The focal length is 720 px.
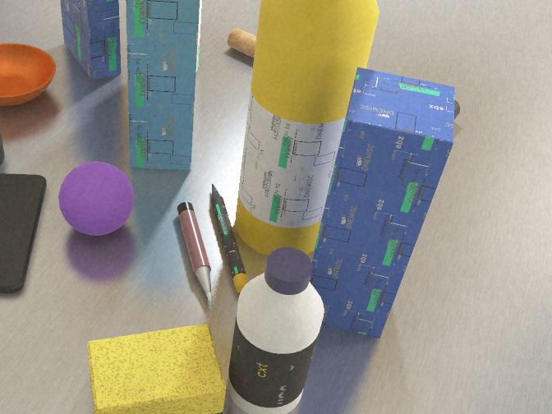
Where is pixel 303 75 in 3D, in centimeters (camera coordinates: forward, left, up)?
(52.5, -2.0, 9.6)

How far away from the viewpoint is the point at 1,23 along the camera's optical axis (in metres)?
0.889

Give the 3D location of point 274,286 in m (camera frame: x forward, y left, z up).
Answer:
(0.461, 0.001, -0.051)

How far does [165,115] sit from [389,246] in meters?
0.267

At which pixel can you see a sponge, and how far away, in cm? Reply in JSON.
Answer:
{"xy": [157, 373], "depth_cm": 51.0}

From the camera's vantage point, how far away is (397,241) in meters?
0.528

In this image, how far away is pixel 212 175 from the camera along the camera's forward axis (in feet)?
2.397

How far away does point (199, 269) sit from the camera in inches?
24.45

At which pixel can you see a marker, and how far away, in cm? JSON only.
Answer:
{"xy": [228, 241], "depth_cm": 65.0}

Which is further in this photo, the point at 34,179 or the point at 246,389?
the point at 34,179

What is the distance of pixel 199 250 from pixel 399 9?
570mm

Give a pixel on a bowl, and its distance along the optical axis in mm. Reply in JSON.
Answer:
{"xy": [6, 73], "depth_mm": 806}

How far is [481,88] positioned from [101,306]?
56.2 cm

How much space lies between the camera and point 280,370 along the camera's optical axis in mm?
497

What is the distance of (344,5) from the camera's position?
49.8 centimetres

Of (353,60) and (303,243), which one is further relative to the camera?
(303,243)

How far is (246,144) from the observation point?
60.7cm

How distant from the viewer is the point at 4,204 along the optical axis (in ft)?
2.143

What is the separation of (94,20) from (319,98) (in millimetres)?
351

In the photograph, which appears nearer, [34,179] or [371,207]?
[371,207]
